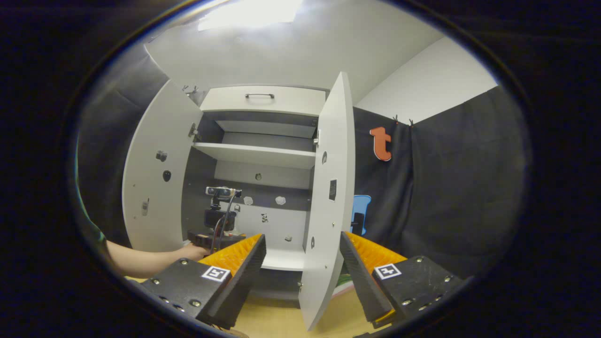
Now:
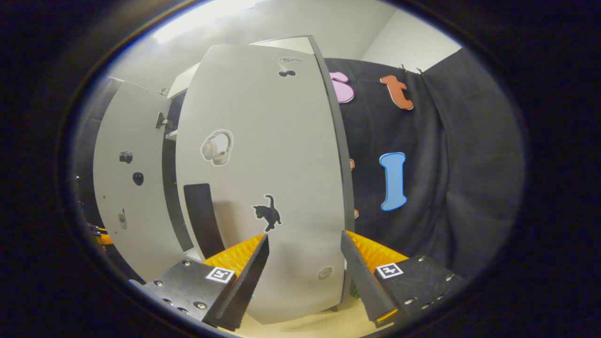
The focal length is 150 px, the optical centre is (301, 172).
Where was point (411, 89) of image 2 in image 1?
[395, 142]
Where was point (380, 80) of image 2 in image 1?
[370, 131]
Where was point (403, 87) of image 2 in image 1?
[387, 139]
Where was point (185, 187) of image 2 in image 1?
moved
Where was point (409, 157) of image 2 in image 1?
[374, 200]
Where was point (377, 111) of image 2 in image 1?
[358, 159]
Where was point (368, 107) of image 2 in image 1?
hidden
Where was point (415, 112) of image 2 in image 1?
[391, 163]
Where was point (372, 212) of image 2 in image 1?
hidden
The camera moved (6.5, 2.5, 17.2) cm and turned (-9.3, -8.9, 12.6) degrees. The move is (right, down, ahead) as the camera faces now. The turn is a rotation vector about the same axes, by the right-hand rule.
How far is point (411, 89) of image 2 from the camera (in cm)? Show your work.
Match in image 1: (395, 142)
Lens distortion: too large to triangulate
Estimated depth: about 59.8 cm
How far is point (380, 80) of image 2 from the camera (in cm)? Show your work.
Match in image 1: (370, 131)
Lens distortion: too large to triangulate
Estimated depth: about 61.4 cm
